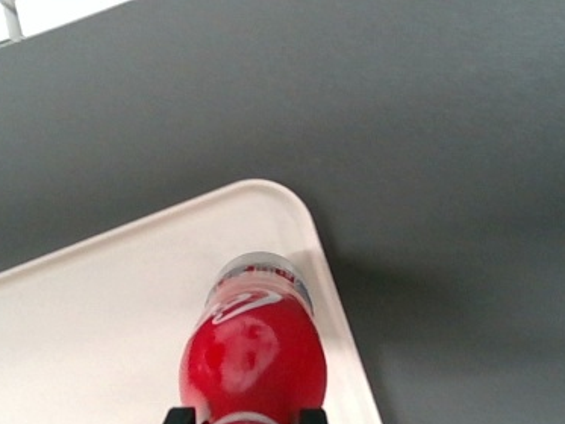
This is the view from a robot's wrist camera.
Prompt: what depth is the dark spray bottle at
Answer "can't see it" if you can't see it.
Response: can't see it

